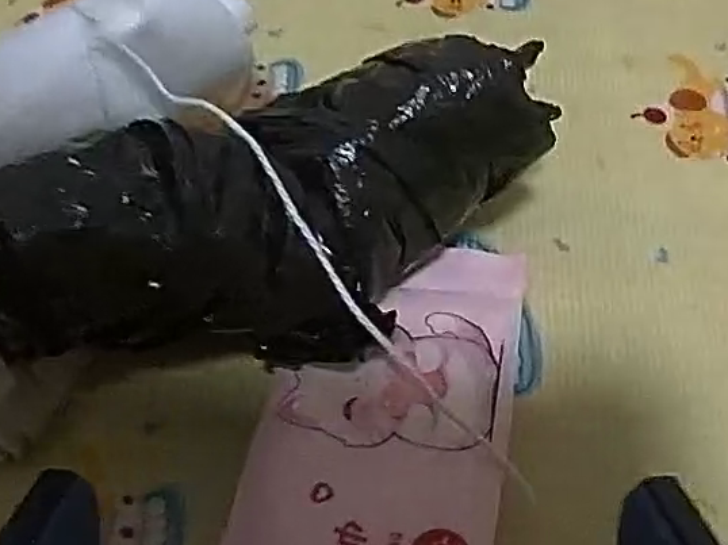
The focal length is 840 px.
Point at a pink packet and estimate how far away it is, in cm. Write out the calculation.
Pixel: (367, 501)
Edges: (240, 482), (494, 527)
Size in pixels = sqrt((494 - 240)^2 + (527 - 482)^2) = 258 px
Physical size ≈ 3.9 cm
Depth = focal length * physical size / size in pixels = 840 * 3.9 / 258 = 12.7 cm
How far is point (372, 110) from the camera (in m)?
0.133
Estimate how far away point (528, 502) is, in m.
0.128
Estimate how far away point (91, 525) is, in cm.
10.9
